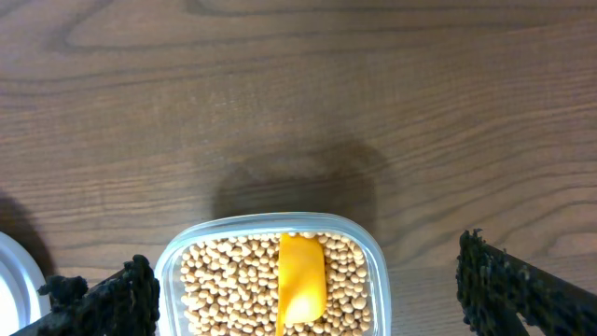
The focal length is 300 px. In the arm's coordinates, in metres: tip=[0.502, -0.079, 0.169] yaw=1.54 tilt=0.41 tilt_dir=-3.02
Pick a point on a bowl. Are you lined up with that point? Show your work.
Bowl: at (286, 222)
Spot straight below the gripper: (307, 213)
Gap right in the picture ≈ -0.014 m
Gap up in the picture ≈ -0.005 m
Picture right, in the arm's axes = (cos(yaw), sin(yaw)) = (cos(1.54), sin(1.54)) = (0.031, 1.000)
Picture up, in the arm's axes = (-sin(yaw), cos(yaw)) = (-1.000, 0.031)
Move = gap right * picture right + gap up * picture up = -0.014 * (0.031, 1.000) + (-0.005) * (-1.000, 0.031) = (0.005, -0.014) m
Target = tip + move = (0.502, -0.079) + (0.005, -0.014) = (0.507, -0.093) m
Distance to move = sqrt(0.005^2 + (-0.014)^2) = 0.015 m
Lined up (within 0.02 m)? 0.015 < 0.02, so yes
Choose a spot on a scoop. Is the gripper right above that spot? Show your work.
Scoop: at (301, 265)
Spot straight below the gripper: (307, 213)
Gap right in the picture ≈ -0.004 m
Gap up in the picture ≈ -0.036 m
Picture right, in the arm's axes = (cos(yaw), sin(yaw)) = (cos(1.54), sin(1.54)) = (0.031, 1.000)
Picture up, in the arm's axes = (-sin(yaw), cos(yaw)) = (-1.000, 0.031)
Move = gap right * picture right + gap up * picture up = -0.004 * (0.031, 1.000) + (-0.036) * (-1.000, 0.031) = (0.036, -0.005) m
Target = tip + move = (0.502, -0.079) + (0.036, -0.005) = (0.538, -0.084) m
Distance to move = sqrt(0.036^2 + (-0.005)^2) = 0.036 m
Lined up (within 0.02 m)? 0.036 >= 0.02, so no
